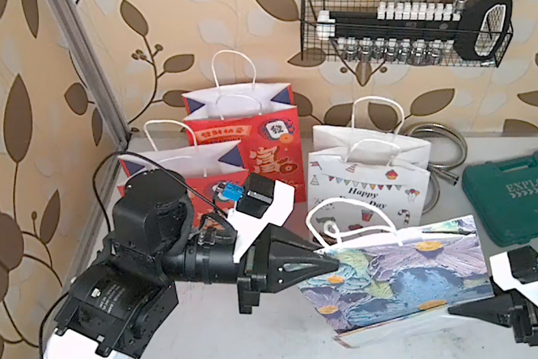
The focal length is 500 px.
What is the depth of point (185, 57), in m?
1.100
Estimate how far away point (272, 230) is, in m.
0.523
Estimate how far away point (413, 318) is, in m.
0.622
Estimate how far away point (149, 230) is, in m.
0.452
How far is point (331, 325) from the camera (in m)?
0.650
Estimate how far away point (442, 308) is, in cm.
61.4
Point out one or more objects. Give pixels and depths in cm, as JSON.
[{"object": "black socket set holder", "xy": [410, 32], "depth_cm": 86.3}]
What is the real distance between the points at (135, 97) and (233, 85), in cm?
37.6
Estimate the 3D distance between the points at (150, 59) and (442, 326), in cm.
83.2
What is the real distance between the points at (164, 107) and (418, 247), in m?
0.886
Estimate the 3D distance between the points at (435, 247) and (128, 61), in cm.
88.3
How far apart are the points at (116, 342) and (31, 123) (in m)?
0.655
